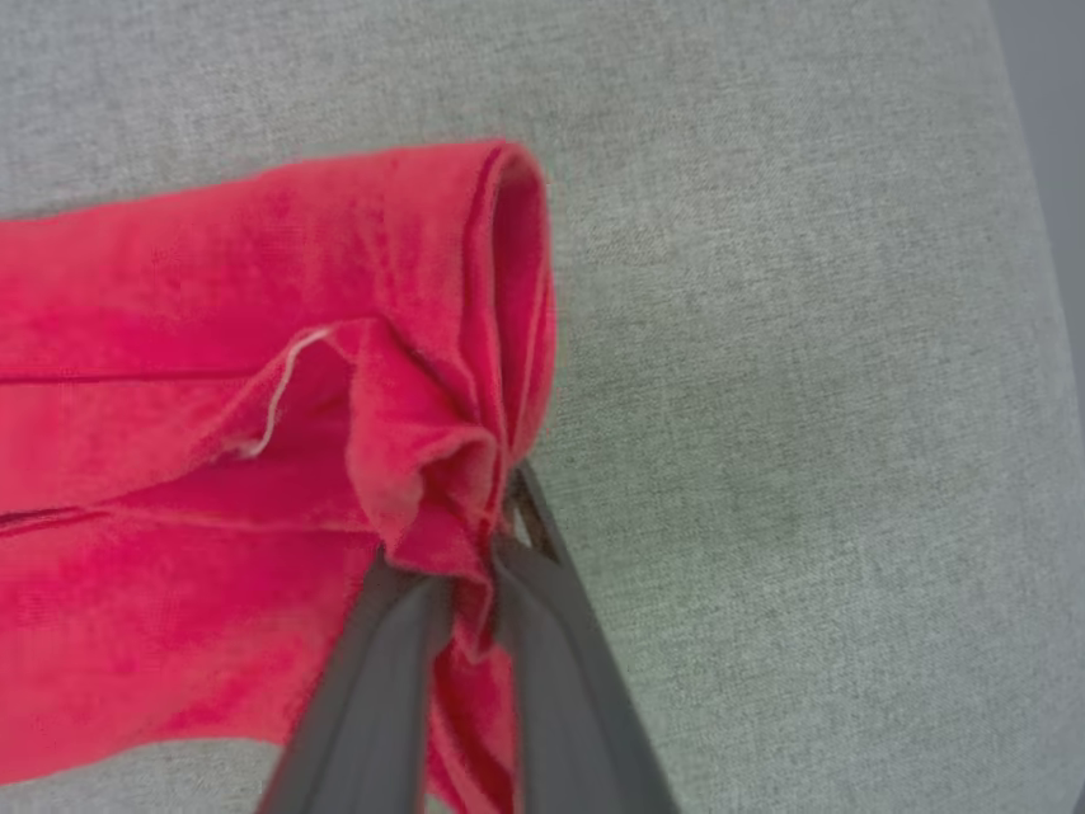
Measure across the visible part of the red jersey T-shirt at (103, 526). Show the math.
Physical size ≈ 12.3 cm
Edges: (103, 207), (103, 757)
Size in pixels = 757 - 207 = 550 px
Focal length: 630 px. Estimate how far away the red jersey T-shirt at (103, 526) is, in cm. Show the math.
Depth = focal length × physical size / size in pixels = 630 × 12.3 / 550 = 14.1 cm
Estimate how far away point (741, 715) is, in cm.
14.4
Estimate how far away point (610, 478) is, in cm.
14.7
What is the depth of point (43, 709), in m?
0.14
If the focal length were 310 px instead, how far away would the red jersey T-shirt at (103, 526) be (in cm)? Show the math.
Depth = focal length × physical size / size in pixels = 310 × 12.3 / 550 = 6.9 cm
